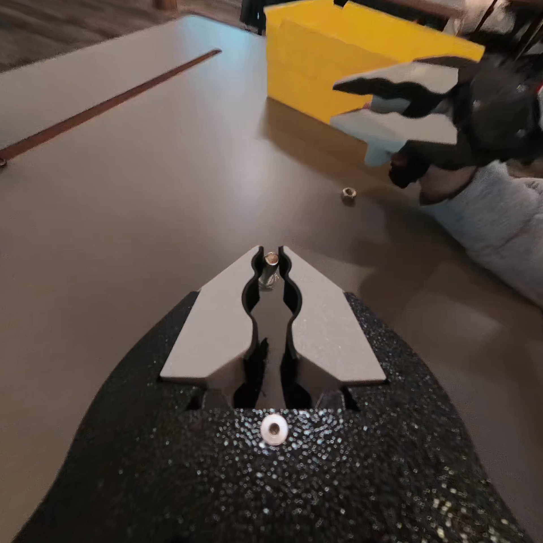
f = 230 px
Work out how far the spot at (173,178) is from the camera's viewpoint.
A: 10.6in B: 6.2in
A
is the spot at (223,180) further away than 14in from cam
A: Yes B: No
B
Guess how far the spot at (350,353) is from the lens.
A: 4.5in B: 2.8in
B
Estimate the true distance between the spot at (538,70) and the spot at (331,90).
A: 179.5in B: 102.1in
A
What distance separates the spot at (538,70) from the camera?
A: 76.5in B: 109.5in C: 156.8in D: 224.5in
B
Tell me the distance between the camera and the spot at (375,484).
A: 1.7in B: 2.9in C: 1.0in
A
Find out if the spot at (331,90) is farther than 30in from the camera
A: No B: Yes
A
Estimate the distance from the camera to the spot at (230,320).
A: 3.2in B: 6.6in C: 13.6in D: 1.6in
A
